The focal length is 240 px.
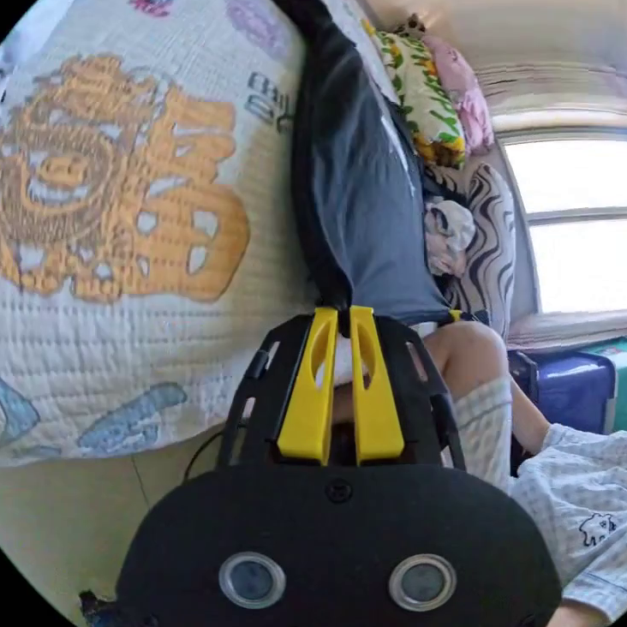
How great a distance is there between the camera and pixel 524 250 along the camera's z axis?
3.502 feet

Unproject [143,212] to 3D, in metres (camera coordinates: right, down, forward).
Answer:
(-0.098, -0.054, 0.111)

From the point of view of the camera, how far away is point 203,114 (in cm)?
13.7

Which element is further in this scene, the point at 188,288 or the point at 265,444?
the point at 188,288

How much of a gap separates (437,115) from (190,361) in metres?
1.394

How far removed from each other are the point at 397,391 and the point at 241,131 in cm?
22.1

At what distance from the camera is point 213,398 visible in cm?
14.0

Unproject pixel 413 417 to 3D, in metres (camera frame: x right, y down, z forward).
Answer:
(0.030, 0.033, 0.067)

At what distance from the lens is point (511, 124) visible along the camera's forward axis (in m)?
1.115

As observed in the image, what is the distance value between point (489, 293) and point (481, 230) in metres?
0.274

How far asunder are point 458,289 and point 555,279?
113.9 centimetres

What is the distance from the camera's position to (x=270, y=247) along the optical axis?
189 millimetres

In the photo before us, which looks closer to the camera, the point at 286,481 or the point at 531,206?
the point at 286,481

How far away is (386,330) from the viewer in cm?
10.3

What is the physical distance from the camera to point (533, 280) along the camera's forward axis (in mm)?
1047

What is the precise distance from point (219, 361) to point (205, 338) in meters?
0.017

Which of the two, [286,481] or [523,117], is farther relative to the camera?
[523,117]

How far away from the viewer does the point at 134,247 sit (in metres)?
0.107

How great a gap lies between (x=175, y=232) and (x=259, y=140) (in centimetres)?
12.3

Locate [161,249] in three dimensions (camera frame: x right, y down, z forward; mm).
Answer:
(-87, -34, 120)

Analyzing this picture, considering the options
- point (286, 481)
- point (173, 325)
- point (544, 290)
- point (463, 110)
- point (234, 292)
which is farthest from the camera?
point (544, 290)

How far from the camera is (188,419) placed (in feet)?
0.413

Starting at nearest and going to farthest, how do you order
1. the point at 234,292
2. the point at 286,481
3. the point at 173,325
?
1. the point at 286,481
2. the point at 173,325
3. the point at 234,292
